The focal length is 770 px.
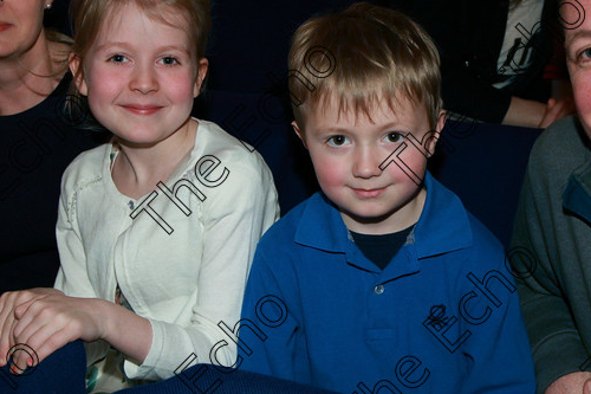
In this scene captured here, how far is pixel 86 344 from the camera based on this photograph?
158 centimetres

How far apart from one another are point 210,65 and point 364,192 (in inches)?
36.4

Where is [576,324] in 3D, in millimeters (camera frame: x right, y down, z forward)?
(521, 237, 1419)

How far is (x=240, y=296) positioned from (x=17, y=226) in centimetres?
62

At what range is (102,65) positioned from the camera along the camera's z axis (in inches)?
59.1

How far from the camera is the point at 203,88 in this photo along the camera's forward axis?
1.70 metres

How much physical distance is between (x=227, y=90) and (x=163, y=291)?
733mm

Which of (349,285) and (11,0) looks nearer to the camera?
(349,285)

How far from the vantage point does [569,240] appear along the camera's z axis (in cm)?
135

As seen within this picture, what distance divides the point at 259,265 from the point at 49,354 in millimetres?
448

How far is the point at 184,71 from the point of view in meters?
1.51

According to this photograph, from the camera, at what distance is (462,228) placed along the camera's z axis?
135cm

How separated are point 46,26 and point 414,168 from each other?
4.35 ft

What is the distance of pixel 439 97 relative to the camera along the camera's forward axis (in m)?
1.43

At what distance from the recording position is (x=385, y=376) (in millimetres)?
1378

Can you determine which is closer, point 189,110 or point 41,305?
point 41,305

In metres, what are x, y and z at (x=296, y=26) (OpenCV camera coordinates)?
(0.00, -0.47, 2.10)

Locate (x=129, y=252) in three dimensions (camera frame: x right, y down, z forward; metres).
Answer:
(-0.32, 0.11, 1.51)

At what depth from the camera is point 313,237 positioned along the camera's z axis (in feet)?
4.57

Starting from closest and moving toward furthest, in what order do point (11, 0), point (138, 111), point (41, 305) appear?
point (41, 305)
point (138, 111)
point (11, 0)

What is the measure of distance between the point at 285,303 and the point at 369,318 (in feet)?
0.51

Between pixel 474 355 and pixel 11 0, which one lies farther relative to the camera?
pixel 11 0

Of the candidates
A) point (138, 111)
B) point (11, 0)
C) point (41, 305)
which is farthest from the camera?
point (11, 0)
